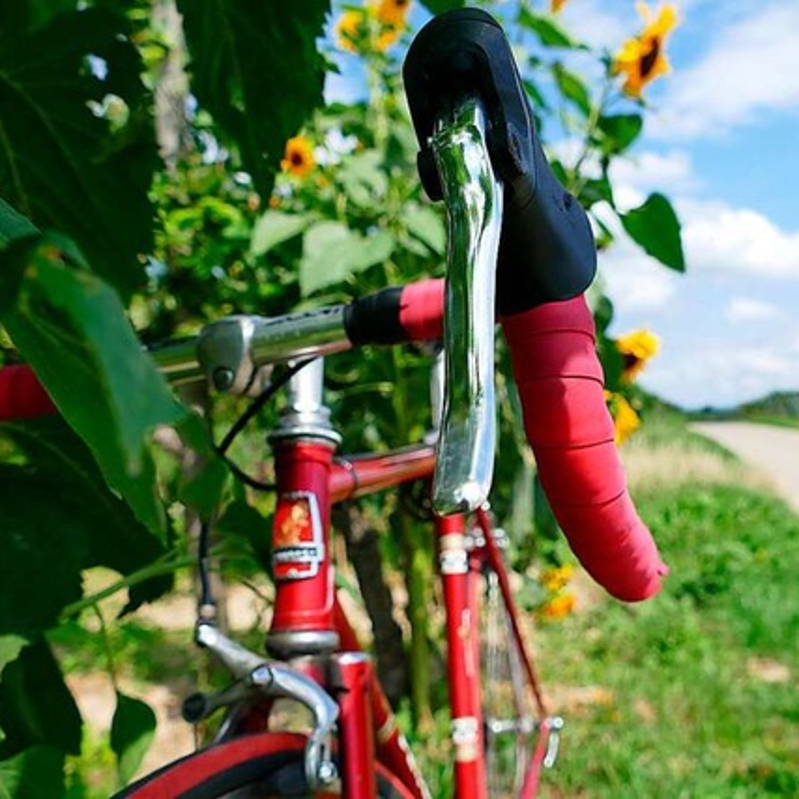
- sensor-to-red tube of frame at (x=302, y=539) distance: 36.9 inches.
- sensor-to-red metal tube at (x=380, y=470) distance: 46.3 inches.
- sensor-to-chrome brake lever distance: 22.3 inches.
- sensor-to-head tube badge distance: 36.9 inches.
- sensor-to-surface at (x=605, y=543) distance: 27.0 inches.
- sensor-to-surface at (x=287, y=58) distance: 37.5 inches.
